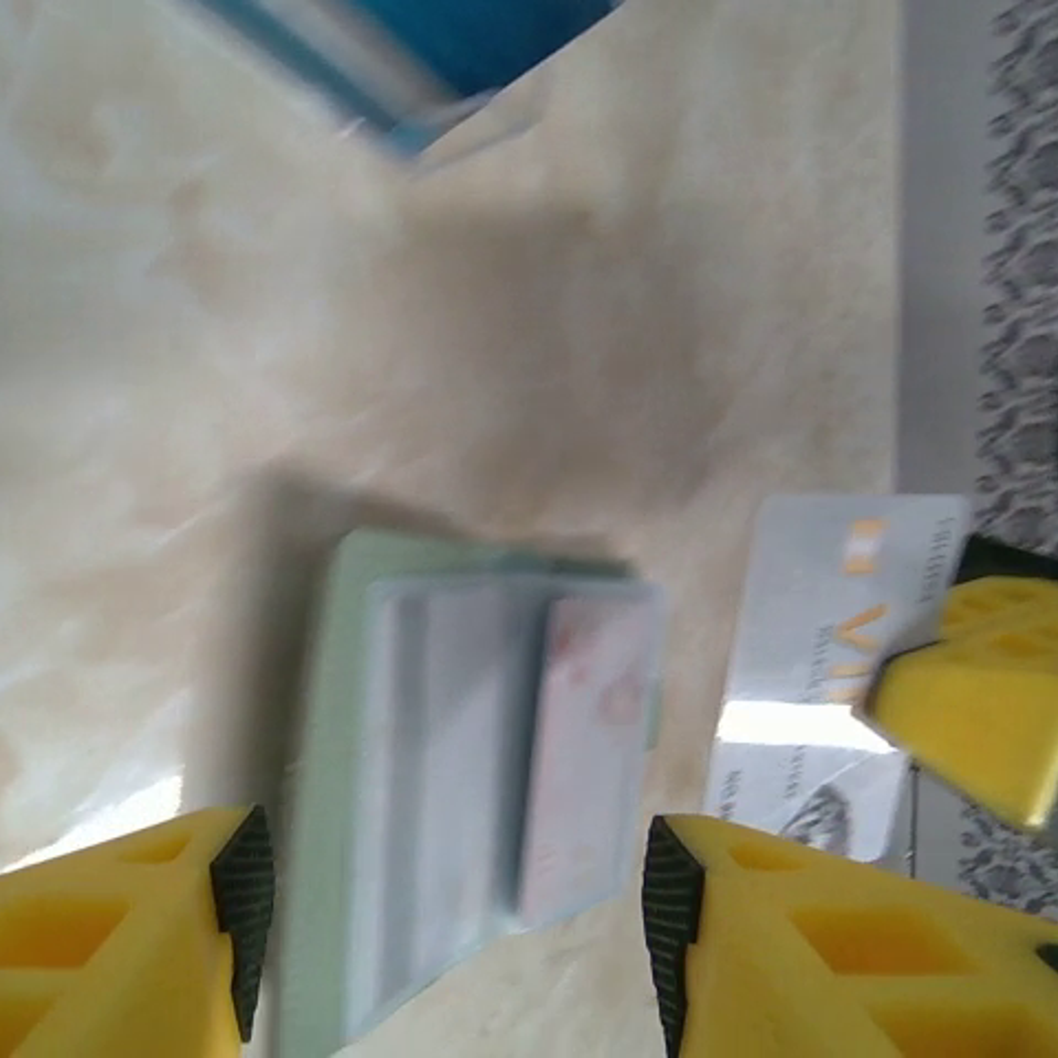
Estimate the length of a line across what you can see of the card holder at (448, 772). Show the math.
Physical span ≈ 10.4 cm
Edge pixels: (432, 981), (499, 552)
Span in pixels = sqrt((499 - 432)^2 + (981 - 552)^2) = 434 px
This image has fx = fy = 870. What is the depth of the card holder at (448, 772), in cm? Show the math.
Depth = focal length * physical span / span in pixels = 870 * 10.4 / 434 = 20.8 cm
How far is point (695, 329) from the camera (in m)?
0.32
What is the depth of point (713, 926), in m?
0.07
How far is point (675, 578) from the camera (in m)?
0.32
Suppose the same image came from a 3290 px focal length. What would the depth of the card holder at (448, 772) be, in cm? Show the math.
Depth = focal length * physical span / span in pixels = 3290 * 10.4 / 434 = 78.8 cm
